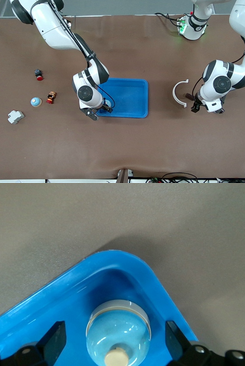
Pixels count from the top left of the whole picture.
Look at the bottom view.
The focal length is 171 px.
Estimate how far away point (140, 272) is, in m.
0.129
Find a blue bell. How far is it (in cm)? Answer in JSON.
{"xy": [117, 332], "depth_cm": 14.1}
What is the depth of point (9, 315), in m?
0.140
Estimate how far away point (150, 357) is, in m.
0.187
